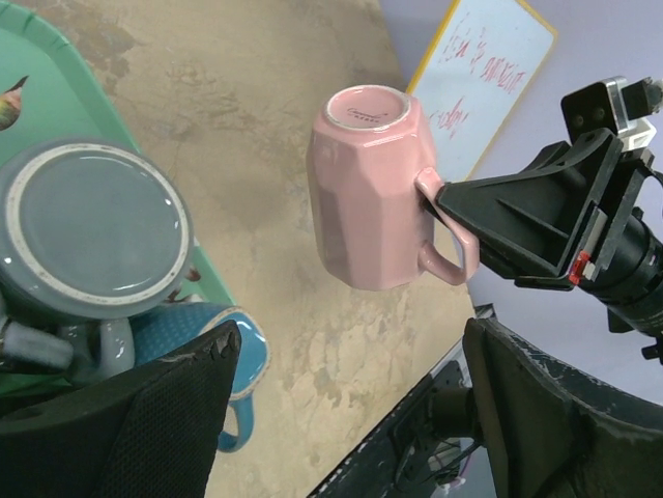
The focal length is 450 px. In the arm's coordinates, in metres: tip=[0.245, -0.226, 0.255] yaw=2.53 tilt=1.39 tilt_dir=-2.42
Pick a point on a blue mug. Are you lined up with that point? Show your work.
Blue mug: pixel (178, 322)
Going straight down, the gripper lands at: (69, 389)
Error right in the image ≈ 0.018 m
Error up in the image ≈ 0.034 m
Image right, in the arm's axes = (cos(yaw), sin(yaw)) = (cos(2.53), sin(2.53)) = (-0.819, 0.574)
Image up, in the arm's axes = (-sin(yaw), cos(yaw)) = (-0.574, -0.819)
Move = error right × image right + error up × image up = 0.018 × (-0.819, 0.574) + 0.034 × (-0.574, -0.819) = (-0.034, -0.018) m
New position = tip + move = (0.245, -0.226) + (-0.034, -0.018) = (0.211, -0.244) m
Distance to move = √((-0.034)² + (-0.018)²) = 0.038 m
Lined up (within 0.02 m)? 0.038 ≥ 0.02, so no
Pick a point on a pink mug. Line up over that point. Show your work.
Pink mug: pixel (373, 176)
Going straight down, the gripper lands at: (69, 389)
Error right in the image ≈ 0.042 m
Error up in the image ≈ 0.097 m
Image right, in the arm's axes = (cos(yaw), sin(yaw)) = (cos(2.53), sin(2.53)) = (-0.819, 0.574)
Image up, in the arm's axes = (-sin(yaw), cos(yaw)) = (-0.574, -0.819)
Move = error right × image right + error up × image up = 0.042 × (-0.819, 0.574) + 0.097 × (-0.574, -0.819) = (-0.090, -0.055) m
New position = tip + move = (0.245, -0.226) + (-0.090, -0.055) = (0.155, -0.281) m
Distance to move = √((-0.090)² + (-0.055)²) = 0.105 m
Lined up to begin with (within 0.02 m)? 0.105 ≥ 0.02, so no
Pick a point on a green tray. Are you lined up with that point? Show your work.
Green tray: pixel (1, 38)
Going straight down, the gripper lands at: (69, 389)
Error right in the image ≈ -0.102 m
Error up in the image ≈ 0.212 m
Image right, in the arm's axes = (cos(yaw), sin(yaw)) = (cos(2.53), sin(2.53)) = (-0.819, 0.574)
Image up, in the arm's axes = (-sin(yaw), cos(yaw)) = (-0.574, -0.819)
Move = error right × image right + error up × image up = -0.102 × (-0.819, 0.574) + 0.212 × (-0.574, -0.819) = (-0.038, -0.232) m
New position = tip + move = (0.245, -0.226) + (-0.038, -0.232) = (0.207, -0.458) m
Distance to move = √((-0.038)² + (-0.232)²) = 0.235 m
Lined up (within 0.02 m)? 0.235 ≥ 0.02, so no
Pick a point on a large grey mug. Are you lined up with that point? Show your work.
Large grey mug: pixel (77, 230)
Going straight down, the gripper lands at: (69, 389)
Error right in the image ≈ -0.047 m
Error up in the image ≈ 0.067 m
Image right, in the arm's axes = (cos(yaw), sin(yaw)) = (cos(2.53), sin(2.53)) = (-0.819, 0.574)
Image up, in the arm's axes = (-sin(yaw), cos(yaw)) = (-0.574, -0.819)
Move = error right × image right + error up × image up = -0.047 × (-0.819, 0.574) + 0.067 × (-0.574, -0.819) = (0.000, -0.082) m
New position = tip + move = (0.245, -0.226) + (0.000, -0.082) = (0.245, -0.308) m
Distance to move = √(0.000² + (-0.082)²) = 0.082 m
Lined up (within 0.02 m)? 0.082 ≥ 0.02, so no
